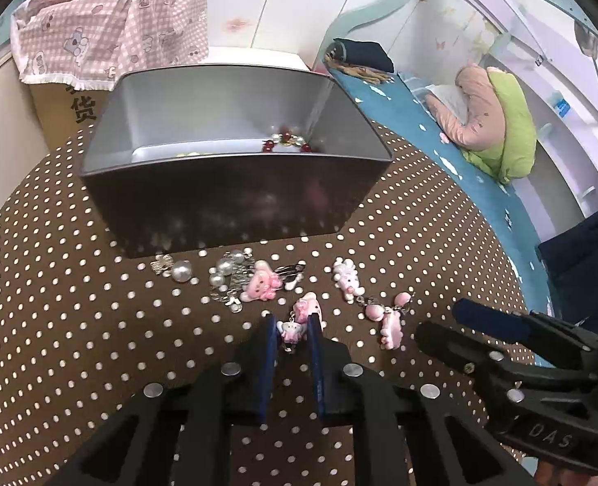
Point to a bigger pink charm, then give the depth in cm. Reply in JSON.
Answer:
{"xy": [309, 307], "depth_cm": 12.9}

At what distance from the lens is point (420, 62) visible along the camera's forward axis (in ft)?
4.122

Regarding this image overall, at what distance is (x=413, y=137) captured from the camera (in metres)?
0.937

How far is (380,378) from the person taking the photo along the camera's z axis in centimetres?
7.3

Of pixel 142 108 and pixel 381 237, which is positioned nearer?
pixel 142 108

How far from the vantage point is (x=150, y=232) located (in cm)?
11.0

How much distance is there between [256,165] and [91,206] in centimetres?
12.7

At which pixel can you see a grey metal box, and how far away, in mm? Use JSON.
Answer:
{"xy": [231, 196], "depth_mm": 107}

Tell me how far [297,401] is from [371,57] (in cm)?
144.8

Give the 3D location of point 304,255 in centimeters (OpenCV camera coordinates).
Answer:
(0.3, 0.8, 15.6)

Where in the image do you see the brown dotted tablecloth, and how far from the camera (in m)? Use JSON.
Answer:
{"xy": [88, 332], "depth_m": 0.094}

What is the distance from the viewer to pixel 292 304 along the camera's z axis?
138mm

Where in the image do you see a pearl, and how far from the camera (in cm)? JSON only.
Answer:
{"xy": [181, 271], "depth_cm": 12.0}

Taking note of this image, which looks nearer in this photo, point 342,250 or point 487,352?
point 487,352

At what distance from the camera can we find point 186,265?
123 millimetres

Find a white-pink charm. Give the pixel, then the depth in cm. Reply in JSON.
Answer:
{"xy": [348, 278], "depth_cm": 14.8}

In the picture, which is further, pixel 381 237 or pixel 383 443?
pixel 381 237

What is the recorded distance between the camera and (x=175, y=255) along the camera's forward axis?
0.132 metres

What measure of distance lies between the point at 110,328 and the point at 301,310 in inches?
4.09

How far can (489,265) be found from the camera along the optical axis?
0.218 m

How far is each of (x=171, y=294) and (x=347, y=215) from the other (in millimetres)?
112

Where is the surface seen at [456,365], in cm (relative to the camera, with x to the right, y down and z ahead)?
(7.4, 5.5, 9.1)
